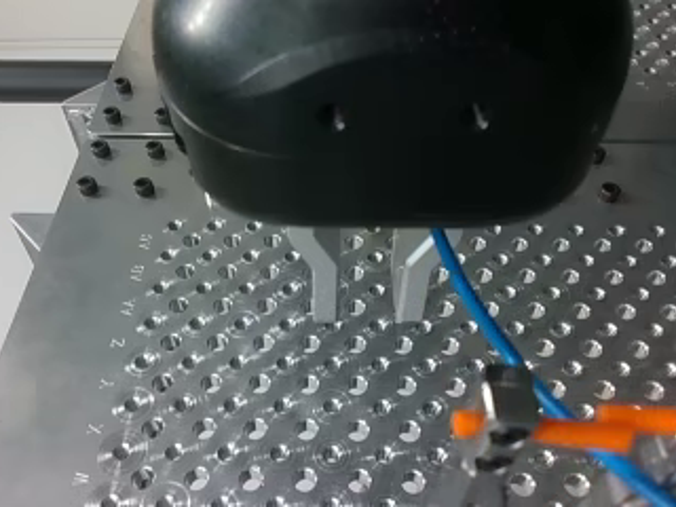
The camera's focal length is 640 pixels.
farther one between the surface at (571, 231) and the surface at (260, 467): surface at (571, 231)
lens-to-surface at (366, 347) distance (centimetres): 28
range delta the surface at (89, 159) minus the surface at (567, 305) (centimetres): 6
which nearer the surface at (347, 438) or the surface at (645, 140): surface at (347, 438)
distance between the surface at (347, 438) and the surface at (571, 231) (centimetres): 16
